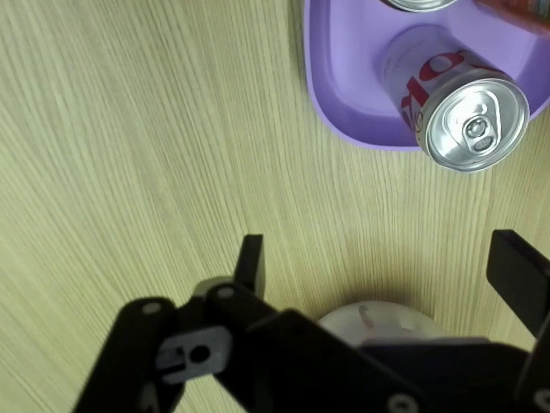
> Looking at this photo, what's the depth of point x=17, y=356, in centimeters?
48.3 cm.
> Depth of point x=62, y=26 from the viewer, in centimeters?
28.4 cm.
> How far is point x=261, y=191 located from point x=17, y=356, in centimeters?
34.7 cm.
> How far away from the viewer does point x=192, y=53 sit, in centimeters?
29.6 cm.
